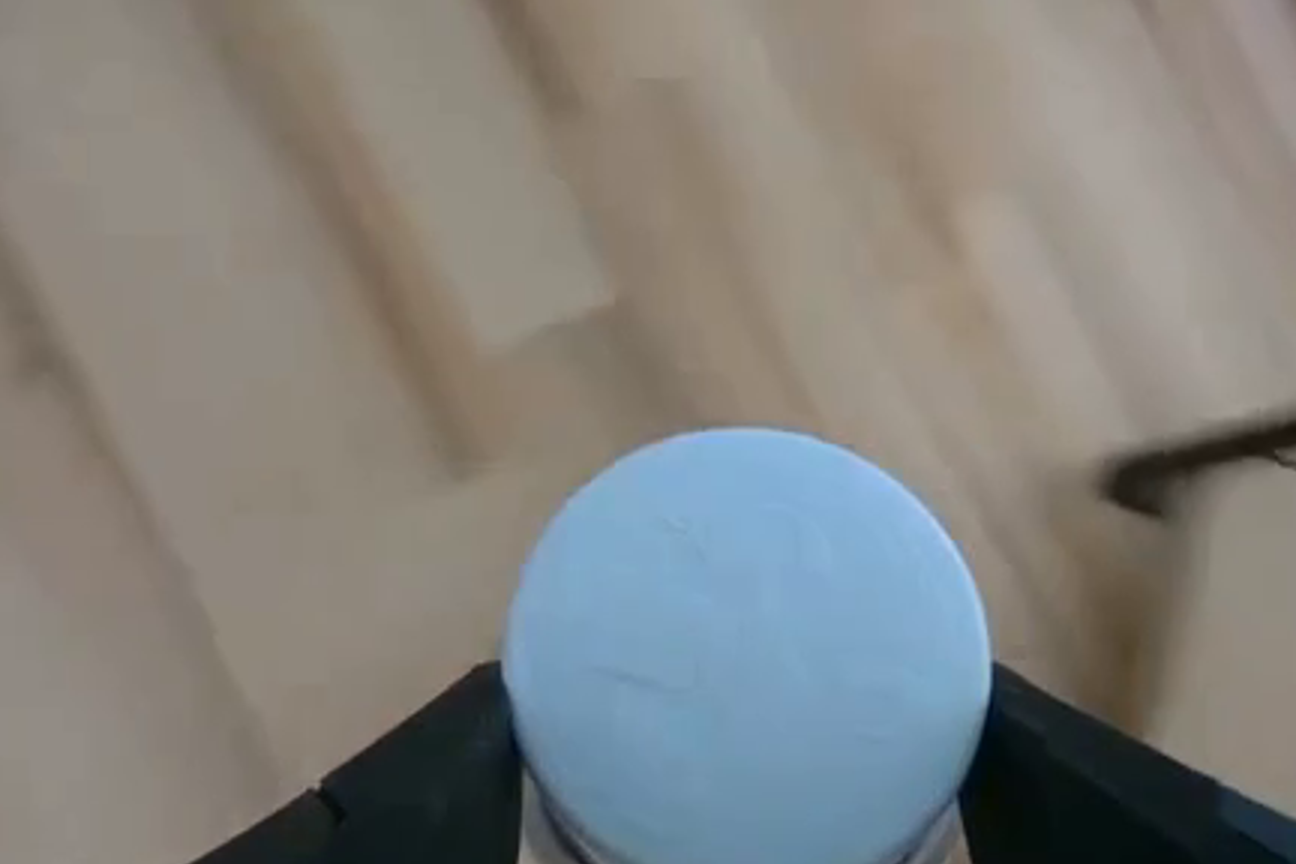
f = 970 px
Can you tell how far the round white cap is from the camera?
(A) 3.8 inches
(B) 0.8 inches
(C) 0.4 inches
(D) 1.7 inches
A

Ignore everything else; how wide is the round white cap?
(A) 0.9 inches
(B) 4.0 inches
(C) 1.9 inches
(D) 8.5 inches
C

